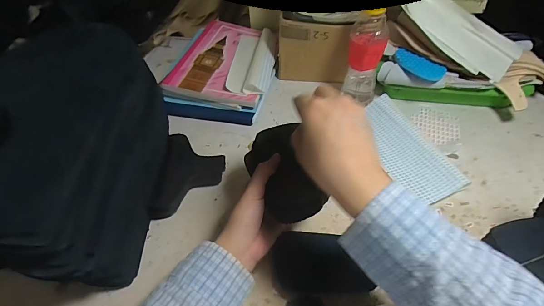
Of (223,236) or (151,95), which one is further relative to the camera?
(151,95)

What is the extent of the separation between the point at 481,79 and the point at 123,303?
2.058 feet

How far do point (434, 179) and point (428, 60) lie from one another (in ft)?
0.822

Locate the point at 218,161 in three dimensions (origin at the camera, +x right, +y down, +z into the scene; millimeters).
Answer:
(-75, 12, 463)

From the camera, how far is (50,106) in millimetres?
284

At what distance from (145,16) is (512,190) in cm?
121.3

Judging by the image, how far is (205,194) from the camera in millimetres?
471

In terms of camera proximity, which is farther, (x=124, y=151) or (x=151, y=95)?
(x=151, y=95)

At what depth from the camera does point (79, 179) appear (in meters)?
0.251

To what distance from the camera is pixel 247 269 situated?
0.343 m

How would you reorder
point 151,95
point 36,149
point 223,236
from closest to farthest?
1. point 36,149
2. point 223,236
3. point 151,95

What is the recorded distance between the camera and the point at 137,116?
361 millimetres

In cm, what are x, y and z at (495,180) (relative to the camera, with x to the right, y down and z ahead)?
(31.9, 3.9, 47.3)

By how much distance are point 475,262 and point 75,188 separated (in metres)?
0.294

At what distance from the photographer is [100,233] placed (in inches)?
11.49

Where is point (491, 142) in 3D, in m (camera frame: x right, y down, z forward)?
(0.348, -0.016, 0.526)

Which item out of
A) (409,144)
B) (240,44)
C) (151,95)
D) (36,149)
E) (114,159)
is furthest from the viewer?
(240,44)

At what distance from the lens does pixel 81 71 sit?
1.057 feet

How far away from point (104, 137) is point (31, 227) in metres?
0.097

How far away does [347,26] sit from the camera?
557 millimetres

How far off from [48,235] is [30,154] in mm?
65

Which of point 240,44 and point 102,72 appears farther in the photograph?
point 240,44

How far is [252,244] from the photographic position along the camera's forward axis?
0.348 meters
